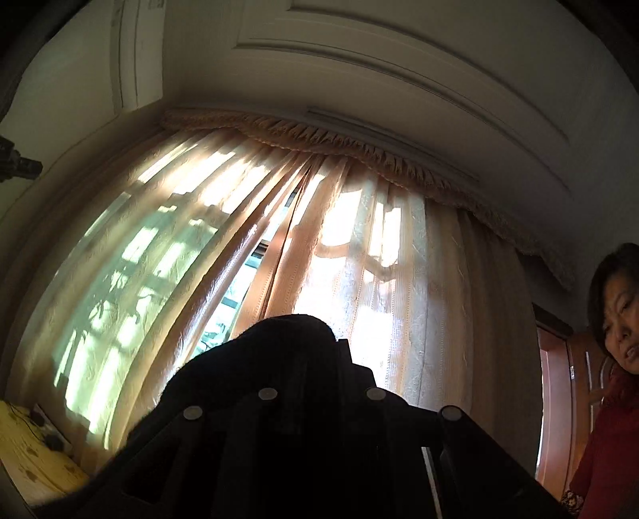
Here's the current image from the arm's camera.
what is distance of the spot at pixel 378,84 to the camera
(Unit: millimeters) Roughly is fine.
1032 mm.
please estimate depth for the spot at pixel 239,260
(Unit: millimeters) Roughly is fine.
770 mm.
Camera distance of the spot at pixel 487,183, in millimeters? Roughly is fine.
1263 mm.
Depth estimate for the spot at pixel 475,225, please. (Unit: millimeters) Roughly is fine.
1121 mm.
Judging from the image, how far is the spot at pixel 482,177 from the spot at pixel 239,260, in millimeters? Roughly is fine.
1521 mm.
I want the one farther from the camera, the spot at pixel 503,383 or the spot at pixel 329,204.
The spot at pixel 329,204.
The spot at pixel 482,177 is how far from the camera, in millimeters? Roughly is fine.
1246 mm.
